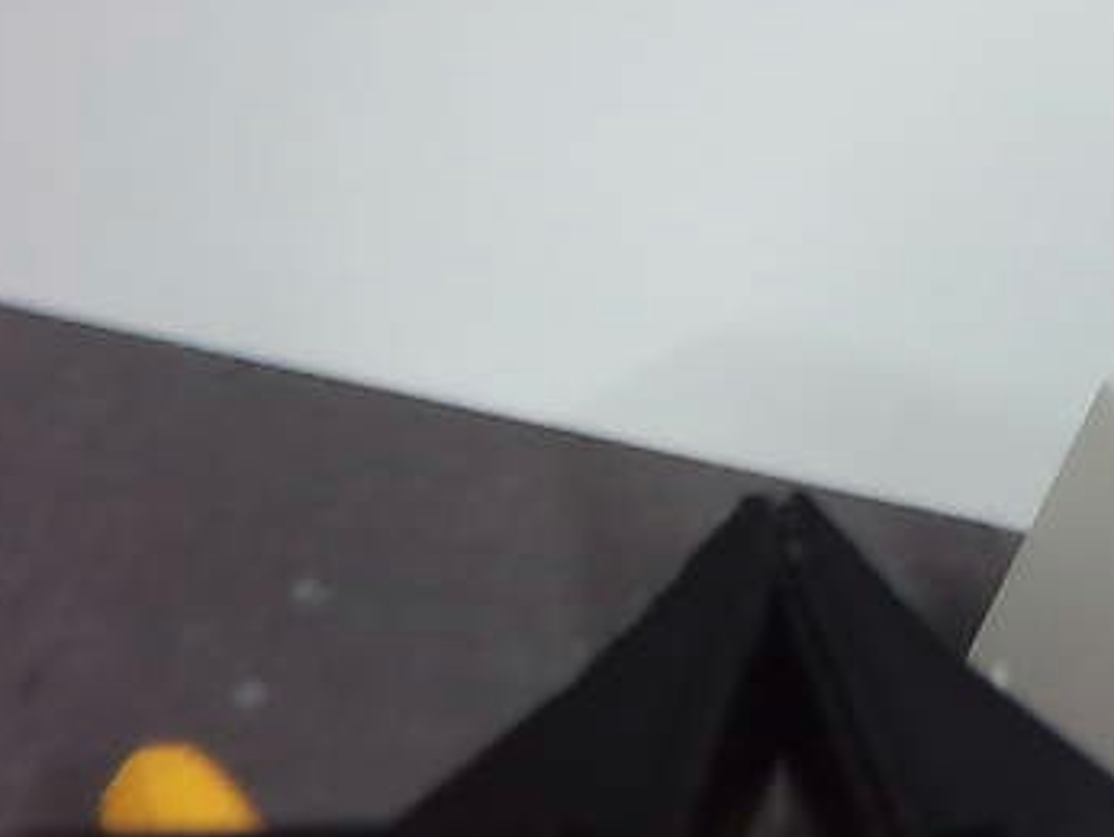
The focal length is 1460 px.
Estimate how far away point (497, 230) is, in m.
0.785
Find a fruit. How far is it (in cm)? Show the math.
Pixel: (178, 790)
Opposite edges: (107, 788), (239, 788)
Apparent size = 239 - 107 = 132 px
True size ~ 4.2 cm
Depth = focal length * true size / apparent size = 1460 * 4.2 / 132 = 46.5 cm
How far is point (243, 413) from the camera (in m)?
0.747
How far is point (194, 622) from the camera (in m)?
0.591
